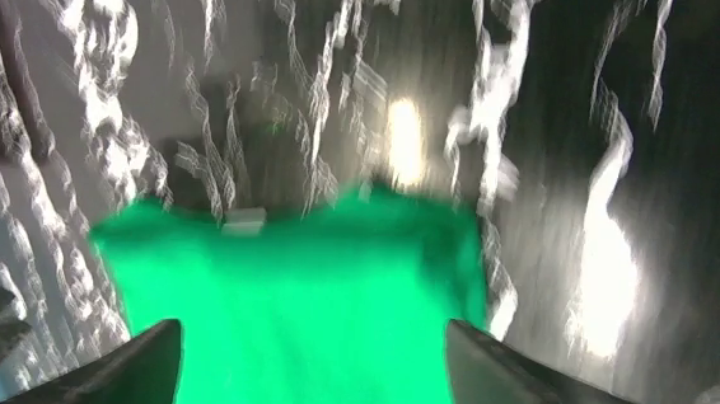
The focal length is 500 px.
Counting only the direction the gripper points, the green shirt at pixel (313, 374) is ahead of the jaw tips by 4 centimeters.
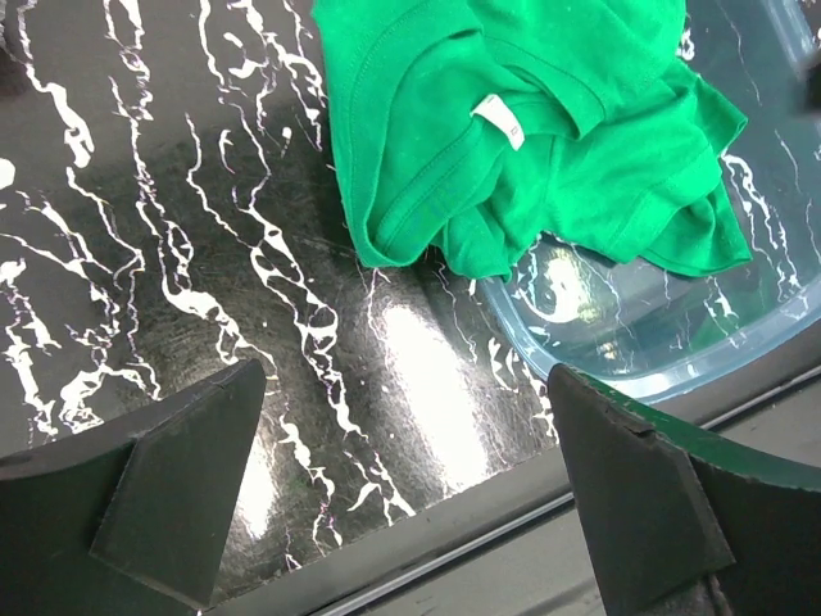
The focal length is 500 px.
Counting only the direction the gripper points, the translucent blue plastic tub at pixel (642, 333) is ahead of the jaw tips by 14 centimeters.
